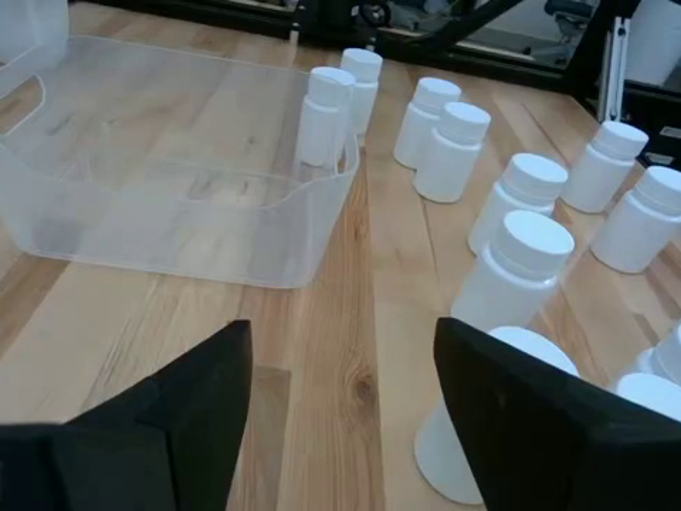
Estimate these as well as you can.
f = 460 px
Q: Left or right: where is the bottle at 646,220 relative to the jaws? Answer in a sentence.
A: Compared with the jaws, the bottle at 646,220 is off to the right.
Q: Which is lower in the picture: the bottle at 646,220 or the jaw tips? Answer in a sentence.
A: In the picture, the jaw tips appear lower than the bottle at 646,220.
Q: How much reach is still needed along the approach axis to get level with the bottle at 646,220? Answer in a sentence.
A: The fingertips would draw even with the bottle at 646,220 after a forward move of 0.207 m.
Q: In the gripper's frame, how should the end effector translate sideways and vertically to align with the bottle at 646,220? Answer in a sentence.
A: Aligning the claw with the bottle at 646,220 in the gripper frame takes 0.222 m right and 0.026 m down.
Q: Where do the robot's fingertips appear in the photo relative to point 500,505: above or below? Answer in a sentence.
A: The robot's fingertips appear above point 500,505 in the photo.
